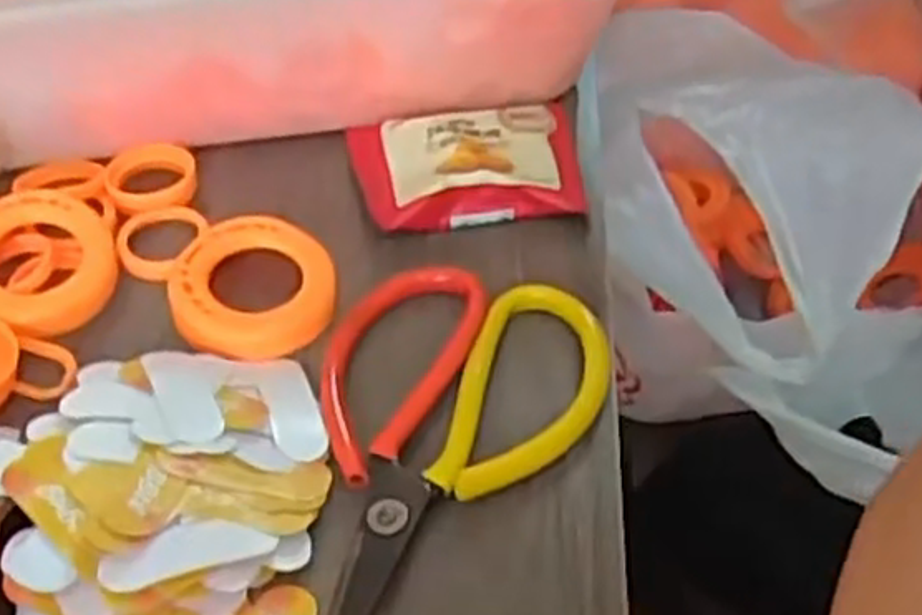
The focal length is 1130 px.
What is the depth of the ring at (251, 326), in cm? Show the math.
Opposite edges: (166, 287), (336, 287)
Real span ~ 6.0 cm
Span in pixels = 336 - 166 = 170 px
Depth = focal length * real span / span in pixels = 1130 * 6.0 / 170 = 39.9 cm
